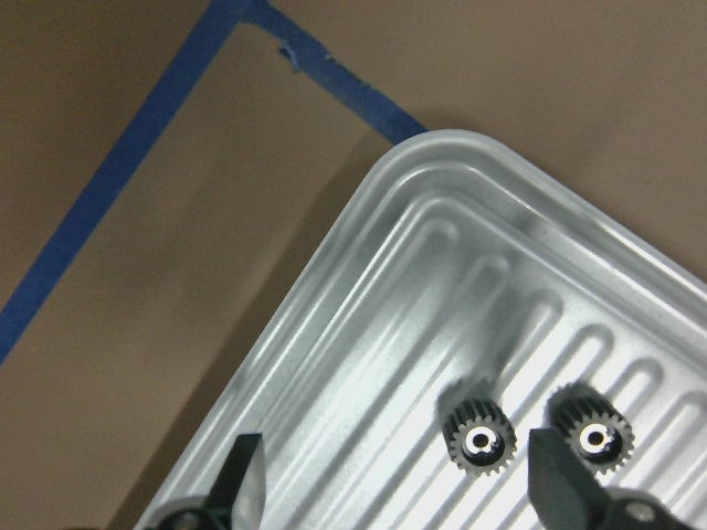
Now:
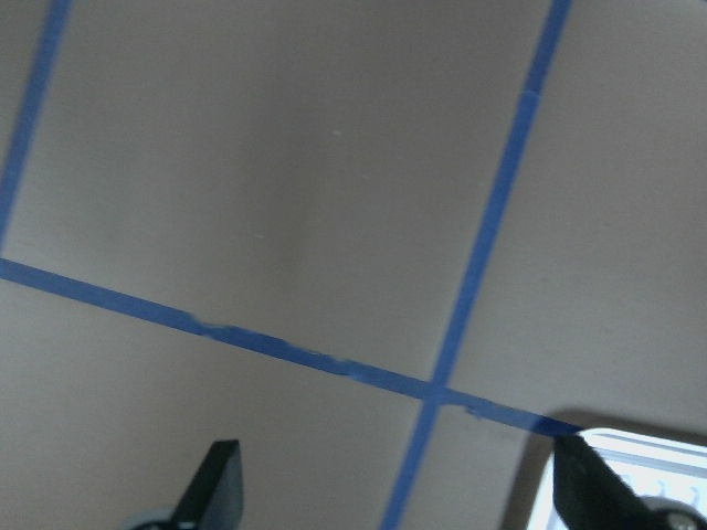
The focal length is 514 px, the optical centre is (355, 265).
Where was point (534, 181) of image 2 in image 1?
out of view
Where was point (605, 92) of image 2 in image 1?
out of view
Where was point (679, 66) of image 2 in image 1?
out of view
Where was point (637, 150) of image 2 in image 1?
out of view
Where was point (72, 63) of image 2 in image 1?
out of view
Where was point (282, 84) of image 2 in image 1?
out of view
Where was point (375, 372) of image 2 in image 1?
out of view
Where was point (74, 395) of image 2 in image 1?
out of view
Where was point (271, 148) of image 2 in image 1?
out of view
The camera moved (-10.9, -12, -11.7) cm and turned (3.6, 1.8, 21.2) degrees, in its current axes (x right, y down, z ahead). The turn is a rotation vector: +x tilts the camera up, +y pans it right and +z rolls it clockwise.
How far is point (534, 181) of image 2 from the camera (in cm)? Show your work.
Match in image 1: out of view, so can't triangulate
Estimated depth ~ 26.7 cm
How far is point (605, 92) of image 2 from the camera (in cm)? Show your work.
Match in image 1: out of view, so can't triangulate
Estimated depth ~ 26.4 cm
